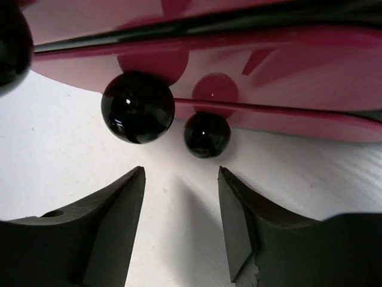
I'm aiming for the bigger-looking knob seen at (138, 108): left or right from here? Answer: left
